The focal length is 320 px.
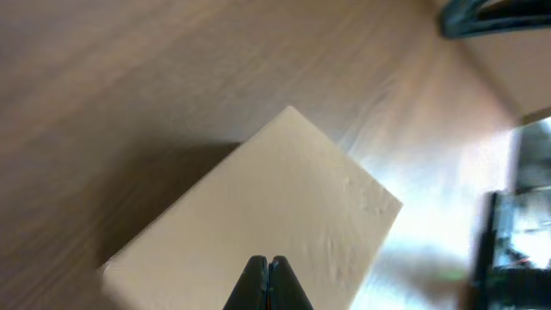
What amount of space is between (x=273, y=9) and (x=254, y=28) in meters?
0.06

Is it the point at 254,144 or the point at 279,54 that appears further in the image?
the point at 279,54

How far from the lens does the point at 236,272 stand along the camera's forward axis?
0.713ft

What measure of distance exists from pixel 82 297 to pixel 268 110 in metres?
0.27

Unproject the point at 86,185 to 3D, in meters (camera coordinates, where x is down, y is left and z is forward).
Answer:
(0.027, 0.166, 0.275)

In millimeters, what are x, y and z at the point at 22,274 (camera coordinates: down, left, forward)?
(90, 192, 236)

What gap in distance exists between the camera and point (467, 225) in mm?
559

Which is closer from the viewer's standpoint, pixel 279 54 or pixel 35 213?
pixel 35 213

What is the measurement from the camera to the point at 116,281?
179 millimetres

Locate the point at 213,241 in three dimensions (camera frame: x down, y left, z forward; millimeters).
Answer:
(59, 42, 216)

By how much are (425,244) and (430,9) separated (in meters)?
0.55

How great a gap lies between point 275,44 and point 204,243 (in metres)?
0.32

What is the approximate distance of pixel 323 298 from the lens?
0.21 metres

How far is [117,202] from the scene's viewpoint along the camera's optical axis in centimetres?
28.4

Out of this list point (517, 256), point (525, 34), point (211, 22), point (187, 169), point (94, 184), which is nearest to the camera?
point (94, 184)

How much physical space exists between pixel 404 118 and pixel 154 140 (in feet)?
1.38

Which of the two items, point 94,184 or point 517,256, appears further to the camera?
point 517,256

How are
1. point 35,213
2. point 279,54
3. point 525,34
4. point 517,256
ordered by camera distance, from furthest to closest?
point 525,34 → point 517,256 → point 279,54 → point 35,213

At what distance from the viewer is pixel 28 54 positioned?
28.2cm

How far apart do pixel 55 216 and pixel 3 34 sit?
169mm

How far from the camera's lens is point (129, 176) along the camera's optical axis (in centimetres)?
29.6

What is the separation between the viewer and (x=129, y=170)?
297 mm

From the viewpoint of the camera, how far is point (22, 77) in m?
0.27
